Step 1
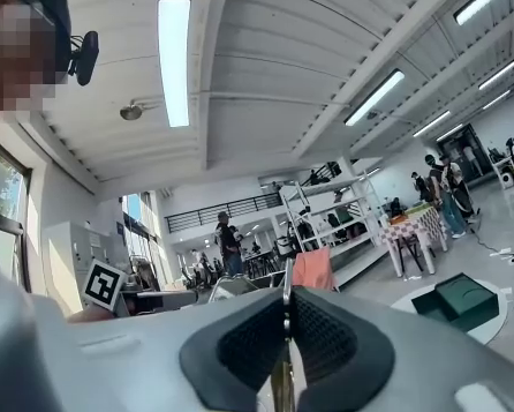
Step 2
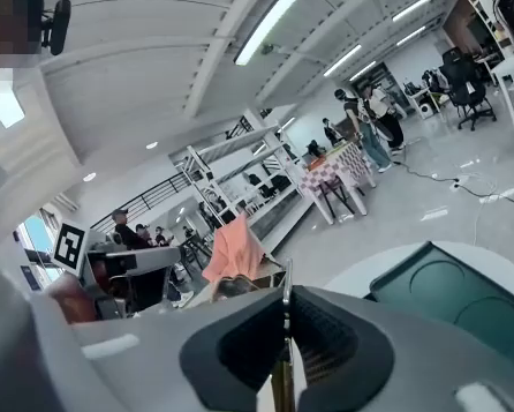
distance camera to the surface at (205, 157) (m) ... 2.70
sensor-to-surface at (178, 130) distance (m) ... 2.86
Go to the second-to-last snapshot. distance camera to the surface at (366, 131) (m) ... 3.50
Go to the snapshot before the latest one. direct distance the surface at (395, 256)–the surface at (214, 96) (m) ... 3.16
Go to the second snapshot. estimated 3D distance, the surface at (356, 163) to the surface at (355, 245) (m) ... 1.09
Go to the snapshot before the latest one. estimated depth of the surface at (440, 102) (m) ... 2.48
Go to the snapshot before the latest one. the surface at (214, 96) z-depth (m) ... 1.83
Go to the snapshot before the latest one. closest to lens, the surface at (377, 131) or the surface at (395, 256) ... surface at (395, 256)
